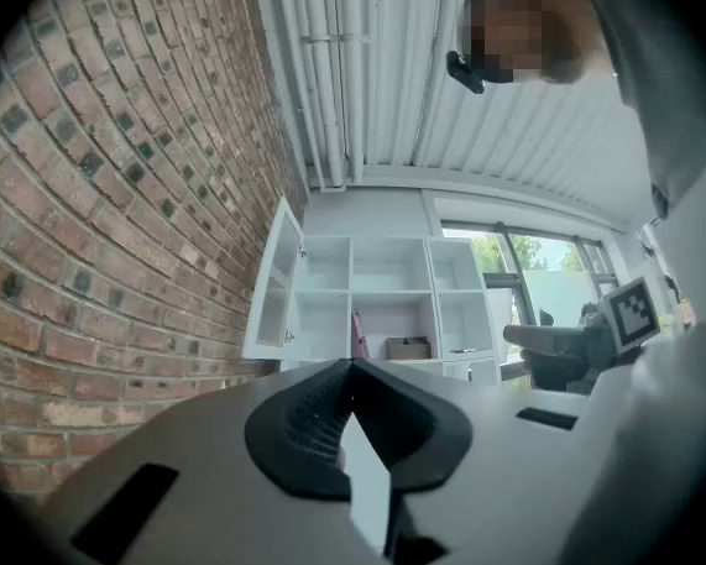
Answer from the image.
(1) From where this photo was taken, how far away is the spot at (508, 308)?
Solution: approximately 146.5 centimetres
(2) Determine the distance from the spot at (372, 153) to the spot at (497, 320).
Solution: approximately 186.9 centimetres
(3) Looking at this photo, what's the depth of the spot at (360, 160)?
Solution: approximately 110.8 centimetres
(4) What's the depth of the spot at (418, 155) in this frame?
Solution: approximately 138.8 centimetres
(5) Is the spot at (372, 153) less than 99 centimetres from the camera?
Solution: no
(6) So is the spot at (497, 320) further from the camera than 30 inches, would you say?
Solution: yes
